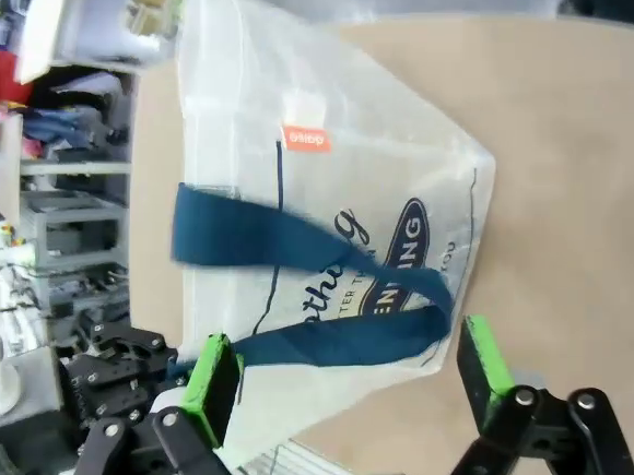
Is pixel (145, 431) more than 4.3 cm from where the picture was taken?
yes
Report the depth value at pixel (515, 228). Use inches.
roughly 14.5 in
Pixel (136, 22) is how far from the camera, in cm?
roughly 201.5 cm
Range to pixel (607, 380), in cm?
roughly 31.0 cm
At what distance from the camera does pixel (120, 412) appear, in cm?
roughly 20.3 cm
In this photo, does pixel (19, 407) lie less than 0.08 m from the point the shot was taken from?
no
